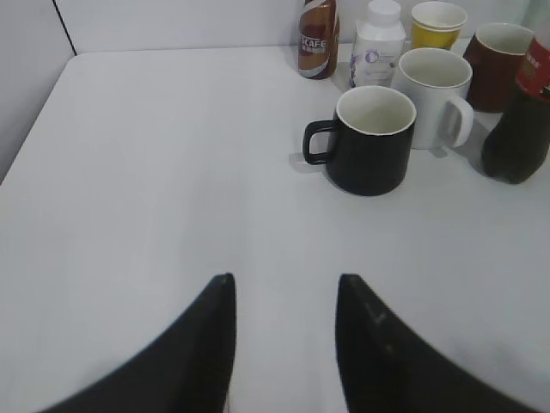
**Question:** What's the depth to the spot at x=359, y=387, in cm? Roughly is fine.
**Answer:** around 9 centimetres

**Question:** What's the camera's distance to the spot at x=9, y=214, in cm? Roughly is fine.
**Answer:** around 44 centimetres

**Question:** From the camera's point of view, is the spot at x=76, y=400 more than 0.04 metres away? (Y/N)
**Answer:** Y

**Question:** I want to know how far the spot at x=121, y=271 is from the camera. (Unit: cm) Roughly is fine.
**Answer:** around 39 centimetres

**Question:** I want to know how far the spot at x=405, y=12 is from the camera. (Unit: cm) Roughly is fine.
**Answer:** around 66 centimetres

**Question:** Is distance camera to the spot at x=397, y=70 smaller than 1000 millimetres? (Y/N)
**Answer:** Y

